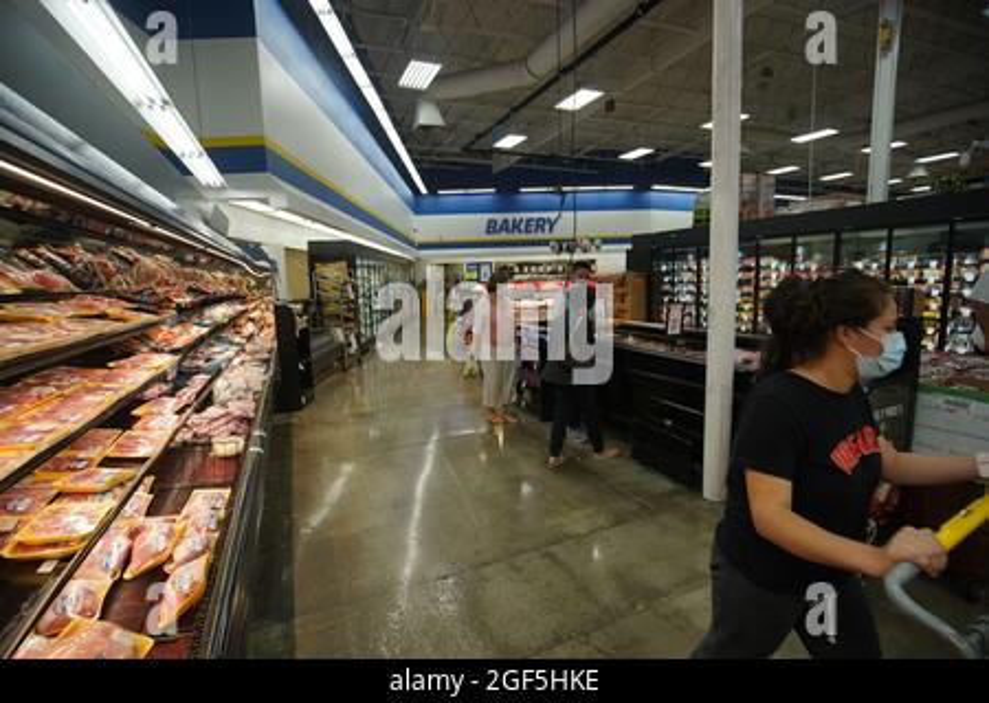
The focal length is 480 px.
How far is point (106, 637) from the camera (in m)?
1.271
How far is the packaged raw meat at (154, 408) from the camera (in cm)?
268.5
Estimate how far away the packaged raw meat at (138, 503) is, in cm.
199.9
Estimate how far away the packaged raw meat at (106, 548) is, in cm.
163.8
